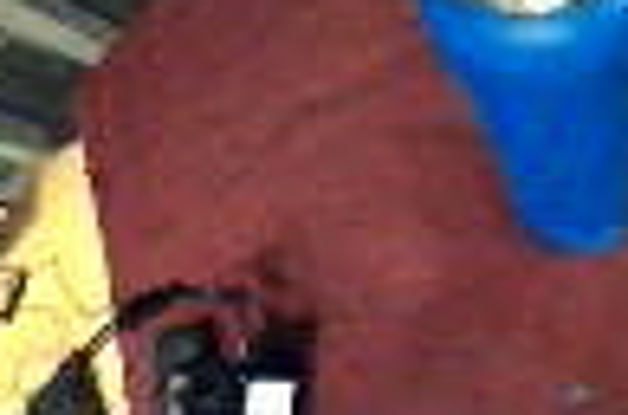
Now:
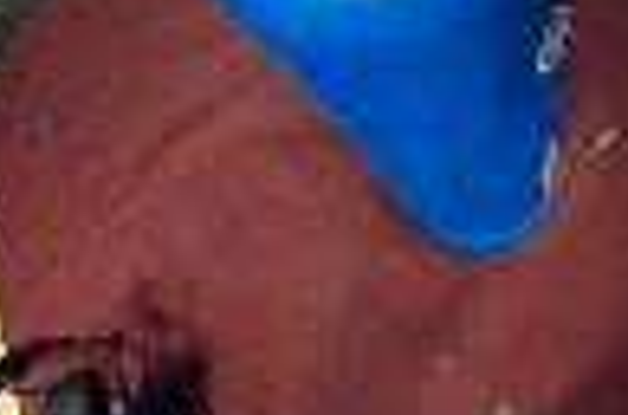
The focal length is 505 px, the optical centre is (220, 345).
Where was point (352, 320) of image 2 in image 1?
[454, 299]
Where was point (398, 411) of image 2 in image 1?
[486, 384]
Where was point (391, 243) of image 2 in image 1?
[496, 234]
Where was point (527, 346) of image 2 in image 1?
[605, 339]
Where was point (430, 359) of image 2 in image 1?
[520, 342]
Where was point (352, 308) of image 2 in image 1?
[456, 288]
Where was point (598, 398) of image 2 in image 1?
out of view
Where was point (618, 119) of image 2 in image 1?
out of view
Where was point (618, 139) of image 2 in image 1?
out of view
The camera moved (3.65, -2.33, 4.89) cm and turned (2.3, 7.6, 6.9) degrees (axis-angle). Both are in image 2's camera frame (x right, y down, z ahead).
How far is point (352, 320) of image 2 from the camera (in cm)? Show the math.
Match in image 1: (454, 299)
Lens distortion: too large to triangulate
Estimated depth ≈ 36.1 cm
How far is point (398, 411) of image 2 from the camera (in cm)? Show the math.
Match in image 1: (486, 384)
Lens distortion: too large to triangulate
Estimated depth ≈ 33.9 cm
